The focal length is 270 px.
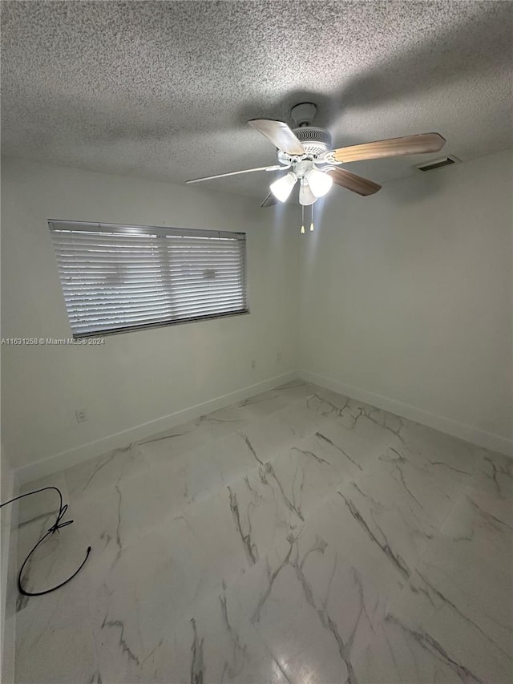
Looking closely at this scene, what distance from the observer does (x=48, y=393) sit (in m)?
2.07

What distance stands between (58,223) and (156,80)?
1.35 metres

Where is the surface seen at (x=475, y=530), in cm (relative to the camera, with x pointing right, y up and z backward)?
(129, -111, -162)

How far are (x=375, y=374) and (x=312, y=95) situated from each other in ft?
8.10

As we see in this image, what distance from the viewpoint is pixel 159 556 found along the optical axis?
153 centimetres

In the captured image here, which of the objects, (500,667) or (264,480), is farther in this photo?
(264,480)

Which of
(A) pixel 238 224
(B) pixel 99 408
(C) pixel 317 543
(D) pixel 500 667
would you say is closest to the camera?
(D) pixel 500 667

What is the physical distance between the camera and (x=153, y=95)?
45.8 inches

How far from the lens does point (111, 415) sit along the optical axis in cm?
237

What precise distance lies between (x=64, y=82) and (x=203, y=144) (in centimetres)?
73

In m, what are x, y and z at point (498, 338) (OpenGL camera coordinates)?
(1.86, 0.02, -2.12)

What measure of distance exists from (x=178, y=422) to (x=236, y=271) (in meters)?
1.69

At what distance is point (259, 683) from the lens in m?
1.05

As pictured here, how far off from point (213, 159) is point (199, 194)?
73 centimetres

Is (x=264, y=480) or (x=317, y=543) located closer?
(x=317, y=543)

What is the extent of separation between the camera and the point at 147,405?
2.55 meters

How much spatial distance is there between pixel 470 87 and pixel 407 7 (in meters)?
0.62

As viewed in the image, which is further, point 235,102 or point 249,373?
point 249,373

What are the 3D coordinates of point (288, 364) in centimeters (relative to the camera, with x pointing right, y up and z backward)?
(43, -30, -363)

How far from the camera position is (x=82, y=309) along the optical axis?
214cm

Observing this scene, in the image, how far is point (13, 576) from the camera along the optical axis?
1.43 m

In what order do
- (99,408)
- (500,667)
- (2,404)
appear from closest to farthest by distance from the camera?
(500,667) < (2,404) < (99,408)

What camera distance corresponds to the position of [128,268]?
2289 mm
